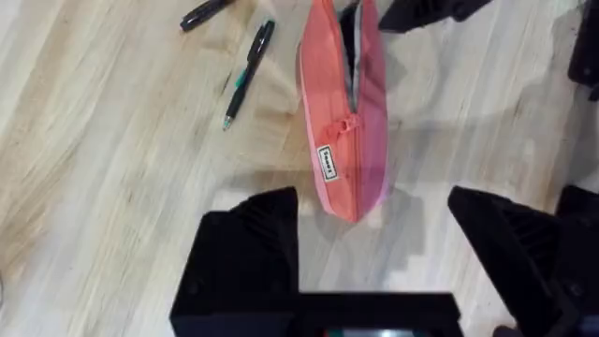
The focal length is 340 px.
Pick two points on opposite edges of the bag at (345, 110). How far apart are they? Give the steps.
Physical span ~ 8.3 cm
Endpoints: (306, 112), (386, 108)
Apparent span = sqrt((386 - 306)**2 + (112 - 108)**2) = 80 px
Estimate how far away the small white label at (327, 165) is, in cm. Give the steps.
Physical span ~ 3.5 cm
Endpoints: (323, 146), (331, 179)
Apparent span = sqrt((331 - 323)**2 + (179 - 146)**2) = 34 px
Distance = focal length * physical span / apparent span = 340 * 3.5 / 34 = 35.0 cm
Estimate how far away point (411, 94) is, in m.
0.406
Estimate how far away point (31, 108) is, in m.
0.408
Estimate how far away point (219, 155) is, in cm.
39.9
